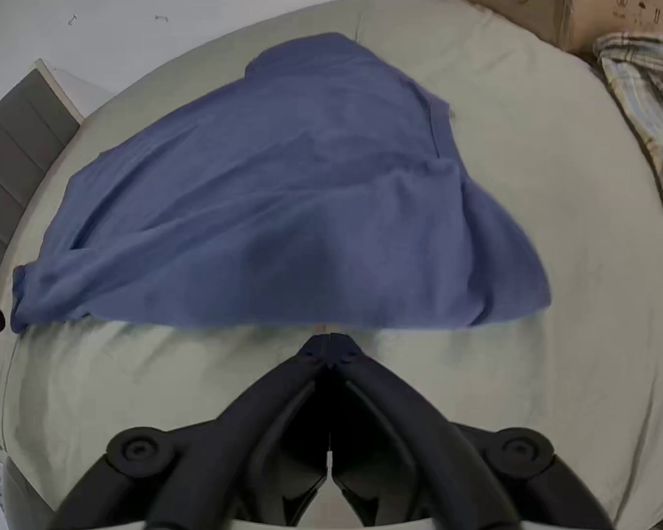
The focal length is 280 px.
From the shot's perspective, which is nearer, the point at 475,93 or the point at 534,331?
the point at 534,331

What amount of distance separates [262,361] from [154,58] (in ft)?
3.566

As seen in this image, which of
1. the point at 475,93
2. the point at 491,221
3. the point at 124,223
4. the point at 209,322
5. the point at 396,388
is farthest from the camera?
the point at 124,223

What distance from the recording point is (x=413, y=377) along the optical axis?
0.139 meters

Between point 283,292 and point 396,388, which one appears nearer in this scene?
point 396,388

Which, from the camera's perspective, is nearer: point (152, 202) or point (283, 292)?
point (283, 292)

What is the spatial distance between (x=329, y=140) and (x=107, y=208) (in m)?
0.310

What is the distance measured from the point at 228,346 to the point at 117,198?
0.282 meters

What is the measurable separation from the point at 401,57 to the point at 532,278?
0.327m

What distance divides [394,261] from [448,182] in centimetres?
7.5

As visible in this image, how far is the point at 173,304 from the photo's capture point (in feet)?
0.637

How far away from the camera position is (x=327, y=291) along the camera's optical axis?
170 mm

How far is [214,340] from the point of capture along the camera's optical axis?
17.4 cm

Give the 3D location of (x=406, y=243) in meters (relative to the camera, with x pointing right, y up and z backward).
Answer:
(0.048, 0.013, -0.172)

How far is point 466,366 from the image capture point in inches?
5.29

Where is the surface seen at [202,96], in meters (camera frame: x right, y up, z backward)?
(-0.214, 0.267, -0.359)

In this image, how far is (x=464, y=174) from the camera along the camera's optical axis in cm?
18.5

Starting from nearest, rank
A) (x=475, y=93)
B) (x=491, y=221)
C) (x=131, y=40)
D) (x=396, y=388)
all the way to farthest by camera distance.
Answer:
(x=396, y=388) < (x=491, y=221) < (x=475, y=93) < (x=131, y=40)

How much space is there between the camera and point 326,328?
16.2 centimetres

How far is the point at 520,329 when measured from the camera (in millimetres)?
134

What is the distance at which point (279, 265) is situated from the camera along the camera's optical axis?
18.6cm

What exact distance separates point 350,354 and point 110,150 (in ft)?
1.854

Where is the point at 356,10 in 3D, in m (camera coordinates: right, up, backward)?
(0.062, 0.597, -0.460)
